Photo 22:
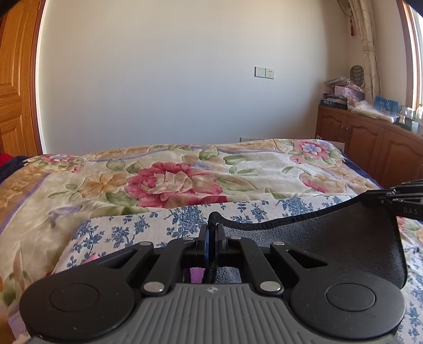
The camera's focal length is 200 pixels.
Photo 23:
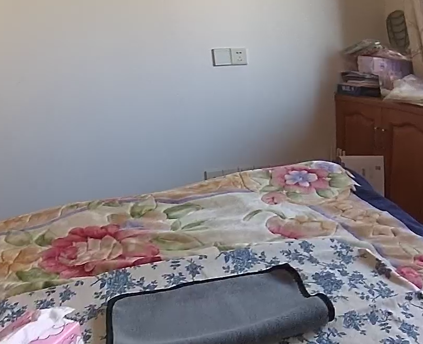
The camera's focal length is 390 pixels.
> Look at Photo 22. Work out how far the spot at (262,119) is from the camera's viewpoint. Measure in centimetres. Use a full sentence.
The scene depth at the spot at (262,119) is 156 cm.
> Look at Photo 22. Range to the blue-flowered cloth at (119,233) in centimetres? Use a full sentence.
The blue-flowered cloth at (119,233) lies at roughly 32 cm from the camera.
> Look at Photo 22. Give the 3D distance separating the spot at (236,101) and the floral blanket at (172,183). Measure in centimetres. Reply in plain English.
Straight-line distance, the spot at (236,101) to the floral blanket at (172,183): 116 cm.
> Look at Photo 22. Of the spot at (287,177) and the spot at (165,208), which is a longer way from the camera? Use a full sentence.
Between the spot at (287,177) and the spot at (165,208), the one lying at greater depth is the spot at (287,177).
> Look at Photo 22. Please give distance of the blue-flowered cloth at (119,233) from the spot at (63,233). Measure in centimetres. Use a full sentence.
The blue-flowered cloth at (119,233) and the spot at (63,233) sit about 14 cm from each other.
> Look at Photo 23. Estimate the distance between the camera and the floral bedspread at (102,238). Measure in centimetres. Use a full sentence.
The floral bedspread at (102,238) is at a depth of 89 cm.
